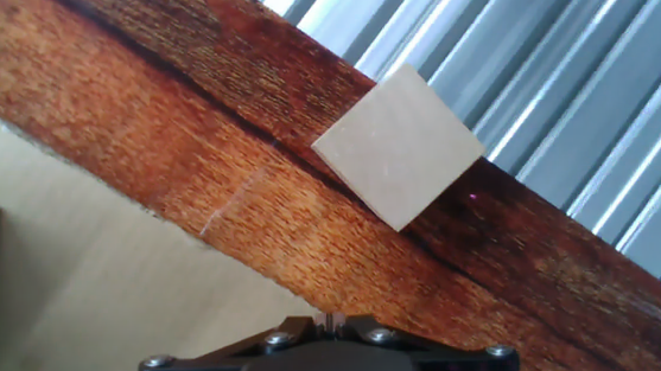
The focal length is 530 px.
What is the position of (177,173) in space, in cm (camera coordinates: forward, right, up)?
(31.0, -8.8, 0.7)

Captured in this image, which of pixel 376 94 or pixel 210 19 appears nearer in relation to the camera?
pixel 376 94

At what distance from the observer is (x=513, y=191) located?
1.126 feet

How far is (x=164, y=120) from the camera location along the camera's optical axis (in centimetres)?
30.6

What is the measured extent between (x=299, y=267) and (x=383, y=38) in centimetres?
14.7

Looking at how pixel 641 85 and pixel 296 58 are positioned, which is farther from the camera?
pixel 641 85

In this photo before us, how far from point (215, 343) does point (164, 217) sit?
80 millimetres

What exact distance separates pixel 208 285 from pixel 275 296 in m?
0.040

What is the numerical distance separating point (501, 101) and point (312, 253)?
15.2cm

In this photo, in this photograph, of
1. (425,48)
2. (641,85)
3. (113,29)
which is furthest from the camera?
(641,85)

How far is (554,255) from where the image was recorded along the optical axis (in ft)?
1.155

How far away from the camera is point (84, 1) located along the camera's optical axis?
293mm

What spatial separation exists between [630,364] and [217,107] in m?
0.325

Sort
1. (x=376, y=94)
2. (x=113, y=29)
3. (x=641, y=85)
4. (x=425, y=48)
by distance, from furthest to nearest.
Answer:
(x=641, y=85), (x=425, y=48), (x=113, y=29), (x=376, y=94)

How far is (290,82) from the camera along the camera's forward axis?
1.031 ft

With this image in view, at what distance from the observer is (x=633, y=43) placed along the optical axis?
34.5 centimetres

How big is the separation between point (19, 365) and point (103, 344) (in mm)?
46

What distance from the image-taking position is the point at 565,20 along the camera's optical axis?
0.336m

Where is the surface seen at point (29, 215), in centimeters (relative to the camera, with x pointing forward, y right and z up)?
(29.6, -16.4, -1.6)

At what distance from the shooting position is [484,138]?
337mm

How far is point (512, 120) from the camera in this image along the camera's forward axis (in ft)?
1.110

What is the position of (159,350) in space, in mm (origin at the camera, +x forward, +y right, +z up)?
(314, -98, -95)

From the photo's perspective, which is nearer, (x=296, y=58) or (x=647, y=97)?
(x=296, y=58)
